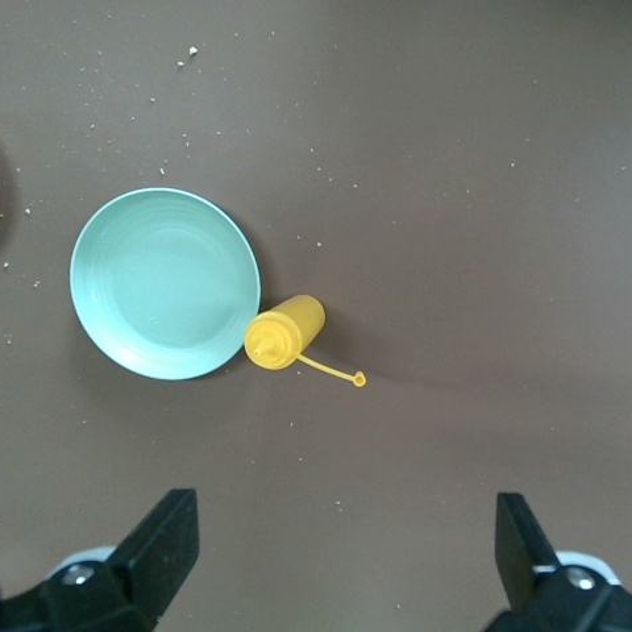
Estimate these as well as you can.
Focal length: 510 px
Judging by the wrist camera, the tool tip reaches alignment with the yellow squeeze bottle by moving up.
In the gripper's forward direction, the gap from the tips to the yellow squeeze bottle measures 24 centimetres.
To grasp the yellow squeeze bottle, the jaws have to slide left.
